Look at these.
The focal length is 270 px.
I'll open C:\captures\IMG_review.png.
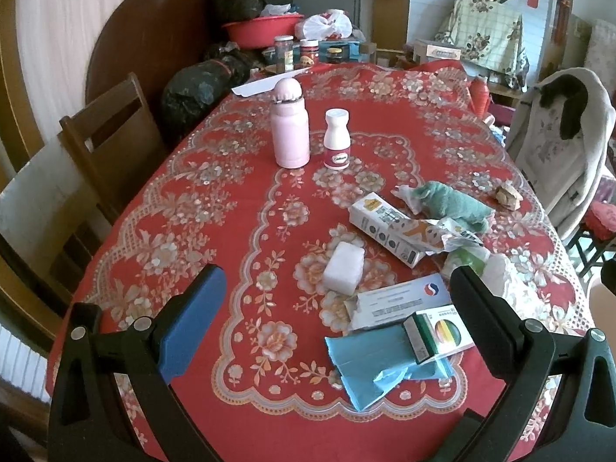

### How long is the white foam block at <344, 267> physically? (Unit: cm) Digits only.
6.3

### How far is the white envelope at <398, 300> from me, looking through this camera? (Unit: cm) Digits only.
28.6

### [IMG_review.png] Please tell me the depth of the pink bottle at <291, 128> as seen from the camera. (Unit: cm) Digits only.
45.2

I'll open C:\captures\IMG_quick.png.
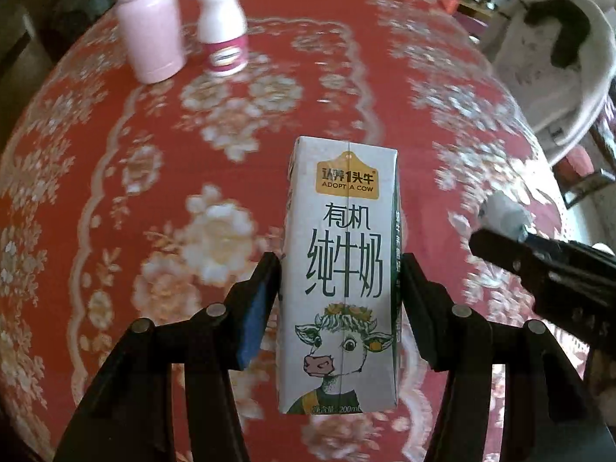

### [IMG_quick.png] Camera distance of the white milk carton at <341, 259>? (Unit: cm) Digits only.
9.8

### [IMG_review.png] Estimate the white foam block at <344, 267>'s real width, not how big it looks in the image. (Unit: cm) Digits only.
4.4

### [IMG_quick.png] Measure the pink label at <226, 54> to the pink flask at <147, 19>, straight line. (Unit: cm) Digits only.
9.8

